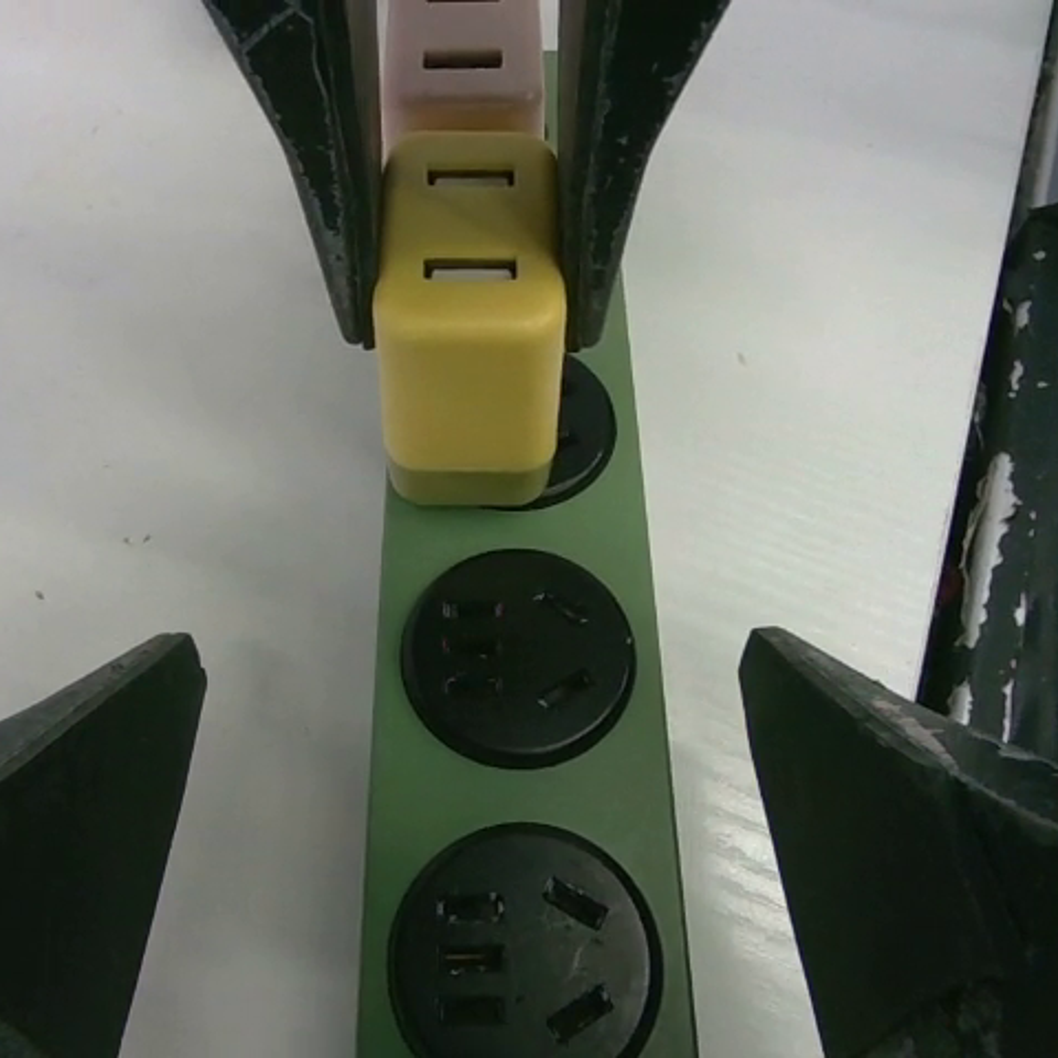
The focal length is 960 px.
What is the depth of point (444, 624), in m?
0.150
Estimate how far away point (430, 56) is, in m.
0.151
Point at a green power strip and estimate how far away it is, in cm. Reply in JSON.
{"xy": [525, 959], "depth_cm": 12.6}
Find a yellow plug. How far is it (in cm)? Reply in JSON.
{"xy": [472, 292], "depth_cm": 12.5}
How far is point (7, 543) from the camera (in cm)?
20.3
